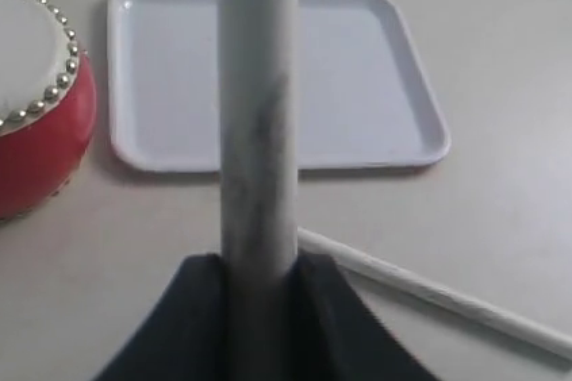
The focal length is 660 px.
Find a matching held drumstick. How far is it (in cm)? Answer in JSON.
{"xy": [257, 103], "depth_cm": 10.4}
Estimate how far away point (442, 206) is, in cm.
48.4
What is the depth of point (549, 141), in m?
0.541
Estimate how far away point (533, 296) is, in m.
0.453
